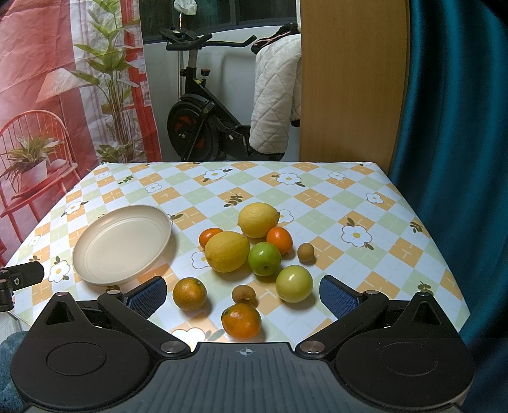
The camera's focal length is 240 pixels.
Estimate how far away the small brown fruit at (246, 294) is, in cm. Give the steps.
Real size: about 2.9 cm
Edge pixels: (231, 293), (255, 295)
Size in pixels = sqrt((255 - 231)^2 + (295 - 293)^2) = 24 px
Depth = focal length * real size / size in pixels = 240 * 2.9 / 24 = 29.0 cm
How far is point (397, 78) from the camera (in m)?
0.439
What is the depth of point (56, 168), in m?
0.815
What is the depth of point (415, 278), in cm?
29.4
